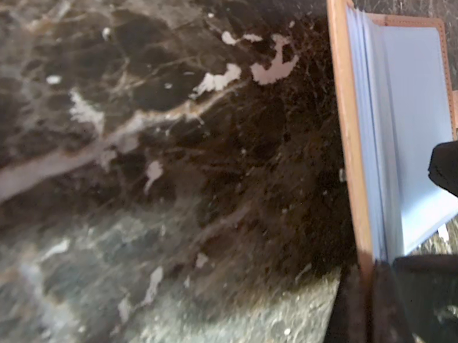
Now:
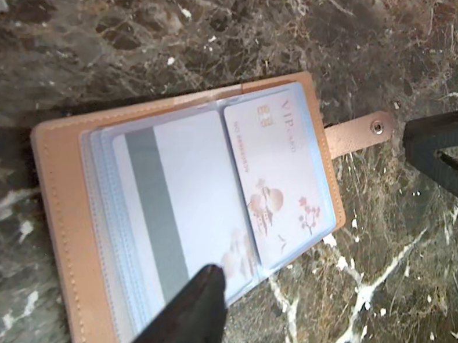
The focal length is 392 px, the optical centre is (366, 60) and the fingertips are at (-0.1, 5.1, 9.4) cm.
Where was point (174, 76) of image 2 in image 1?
out of view
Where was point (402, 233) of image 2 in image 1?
out of view
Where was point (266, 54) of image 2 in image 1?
out of view
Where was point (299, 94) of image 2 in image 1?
[436, 43]
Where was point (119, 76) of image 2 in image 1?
out of view
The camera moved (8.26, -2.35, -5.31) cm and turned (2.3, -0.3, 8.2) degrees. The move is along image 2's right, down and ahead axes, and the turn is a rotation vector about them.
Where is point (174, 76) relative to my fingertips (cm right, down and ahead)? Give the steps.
Same point in image 1: out of view, so can't triangulate
Depth: about 21.1 cm
Right of the camera = (x - centre x) * depth / focal length = (174 - 366) * 21.1 / 392 = -10.3 cm
Down from the camera = (y - centre y) * depth / focal length = (76 - 60) * 21.1 / 392 = 0.9 cm
Offset = (right, down, depth) - fingertips = (-10.3, 0.9, 21.1) - (-0.1, 5.1, 9.4) = (-10.2, -4.2, 11.7) cm
Between the fingers? no
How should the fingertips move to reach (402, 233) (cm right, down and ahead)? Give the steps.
Same point in image 1: out of view, so can't triangulate
Depth: about 33.4 cm
Right of the camera: about 3.1 cm
Down from the camera: about 13.8 cm
Offset = (right, down, depth) - fingertips = (3.1, 13.8, 33.4) - (-0.1, 5.1, 9.4) = (3.2, 8.7, 24.0) cm
Between the fingers? no
